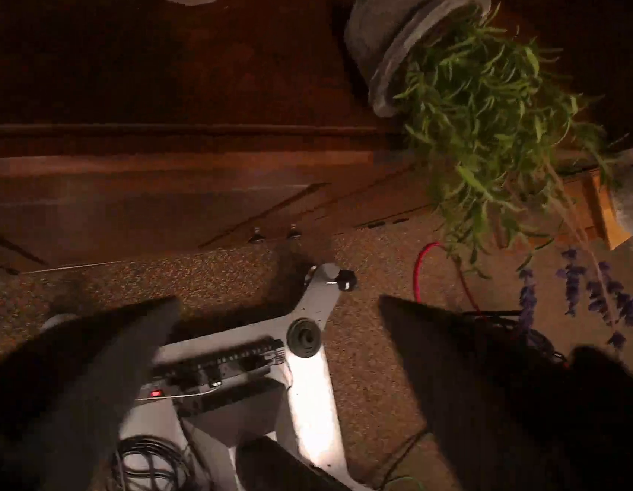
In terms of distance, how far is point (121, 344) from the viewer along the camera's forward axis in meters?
0.087

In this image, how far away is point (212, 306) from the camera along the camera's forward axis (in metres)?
0.931

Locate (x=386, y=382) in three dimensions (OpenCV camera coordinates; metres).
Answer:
(0.225, 0.436, 1.193)

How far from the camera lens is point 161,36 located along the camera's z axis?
0.603 ft

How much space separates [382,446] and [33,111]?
127.8cm

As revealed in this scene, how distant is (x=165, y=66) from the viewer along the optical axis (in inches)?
7.24

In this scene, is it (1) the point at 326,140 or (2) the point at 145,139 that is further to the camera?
(1) the point at 326,140

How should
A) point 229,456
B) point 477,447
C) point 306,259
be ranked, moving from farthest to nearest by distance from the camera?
point 306,259 → point 229,456 → point 477,447

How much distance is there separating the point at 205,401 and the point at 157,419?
0.349ft

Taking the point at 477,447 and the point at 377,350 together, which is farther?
the point at 377,350

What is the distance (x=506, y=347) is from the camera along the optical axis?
0.088 m

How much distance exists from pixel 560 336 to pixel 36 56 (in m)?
2.172

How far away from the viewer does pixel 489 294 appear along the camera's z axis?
152.6cm

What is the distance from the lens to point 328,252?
1137 millimetres

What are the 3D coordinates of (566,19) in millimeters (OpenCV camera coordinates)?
(430, -366, 530)

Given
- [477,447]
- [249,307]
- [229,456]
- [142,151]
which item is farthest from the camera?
[249,307]

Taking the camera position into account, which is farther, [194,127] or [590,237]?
[590,237]

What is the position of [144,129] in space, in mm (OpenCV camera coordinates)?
(-91, -60, 176)

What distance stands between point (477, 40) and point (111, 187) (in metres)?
0.232

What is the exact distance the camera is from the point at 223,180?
24.0 cm

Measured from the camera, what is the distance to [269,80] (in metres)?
0.218

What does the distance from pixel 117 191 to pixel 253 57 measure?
0.124 meters

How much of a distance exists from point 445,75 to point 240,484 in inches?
31.91
